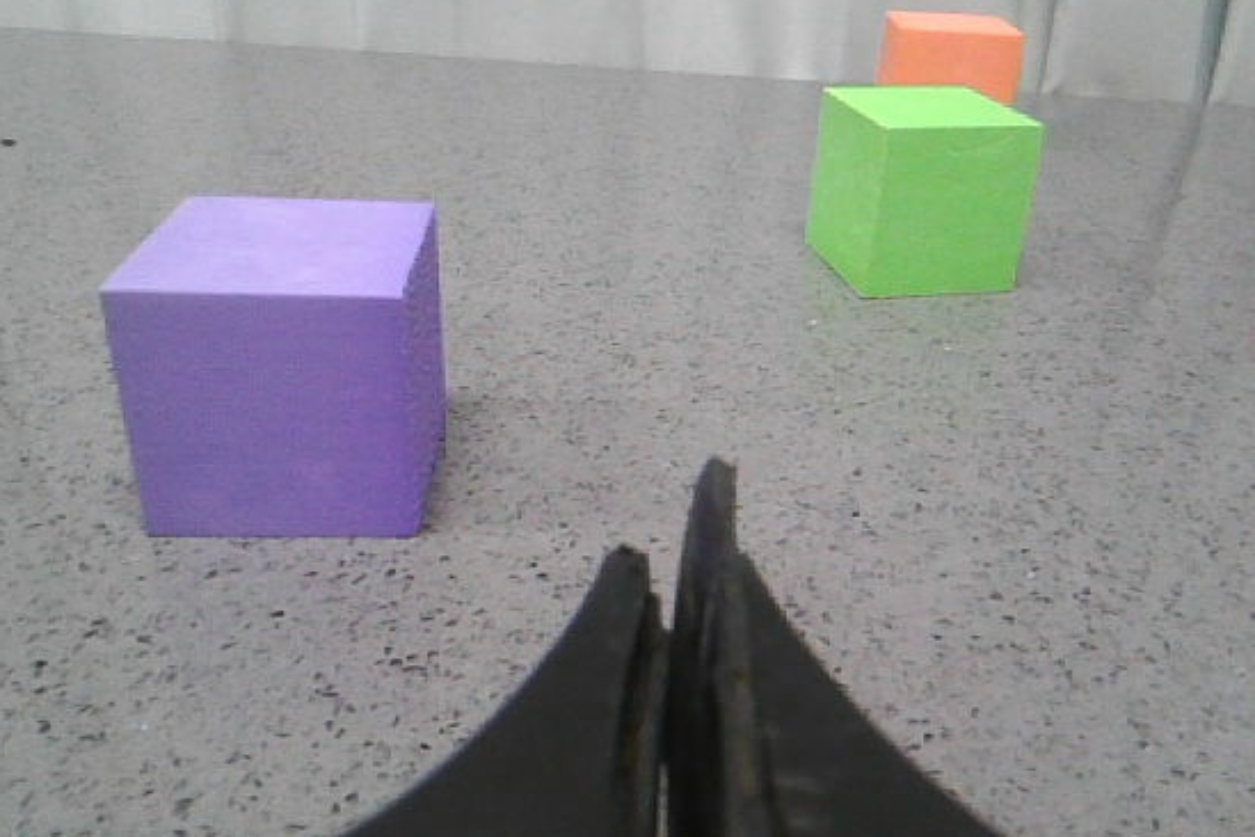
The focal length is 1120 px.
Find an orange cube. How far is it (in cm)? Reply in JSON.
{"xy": [929, 49], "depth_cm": 56.8}
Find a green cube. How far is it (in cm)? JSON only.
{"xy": [924, 165], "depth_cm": 38.4}
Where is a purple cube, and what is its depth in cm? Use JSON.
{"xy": [273, 323], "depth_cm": 23.1}
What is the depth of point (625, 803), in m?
0.07
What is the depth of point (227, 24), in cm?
72.8
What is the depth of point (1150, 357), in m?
0.37
